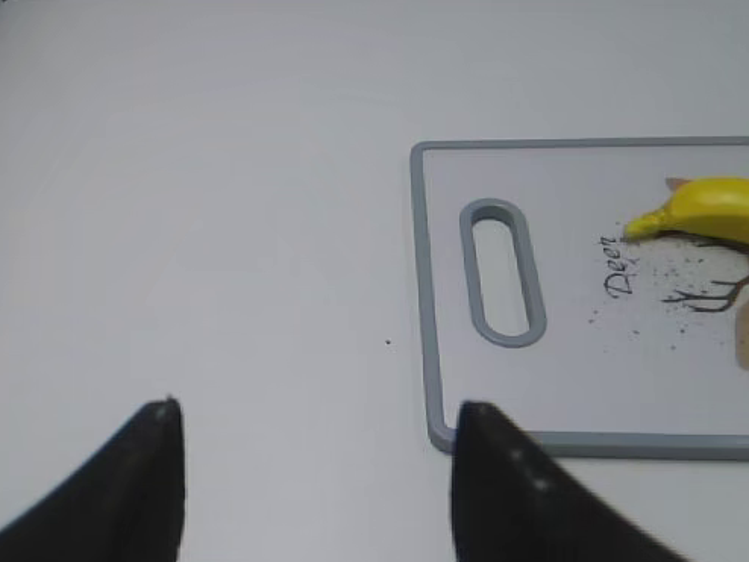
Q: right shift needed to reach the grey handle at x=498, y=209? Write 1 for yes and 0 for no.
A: 1
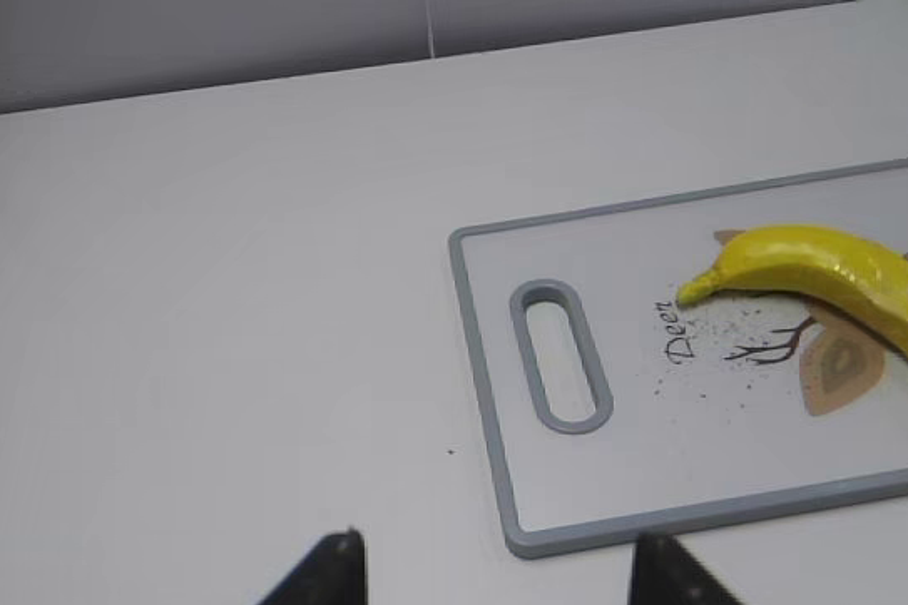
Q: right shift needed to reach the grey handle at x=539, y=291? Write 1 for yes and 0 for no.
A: 1
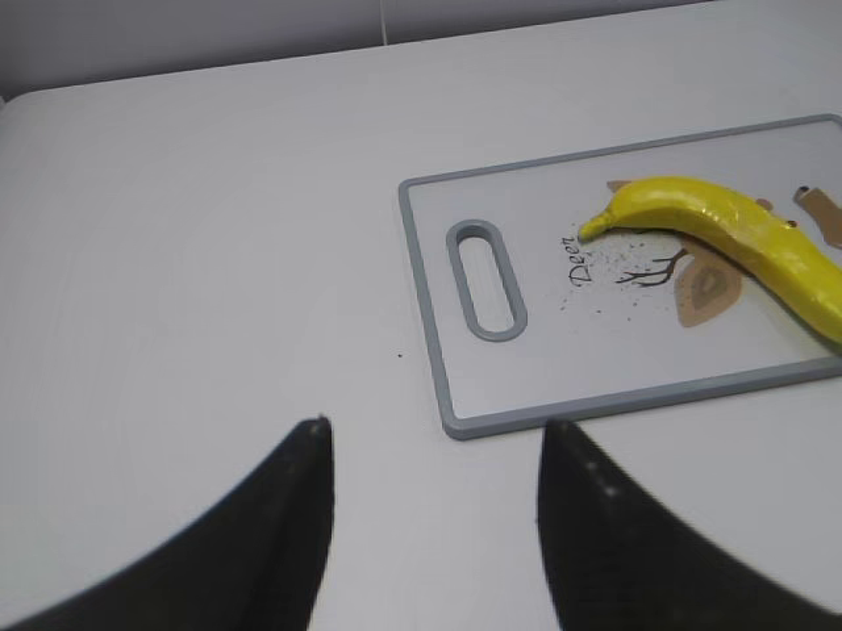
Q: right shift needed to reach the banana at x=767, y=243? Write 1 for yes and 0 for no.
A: 1
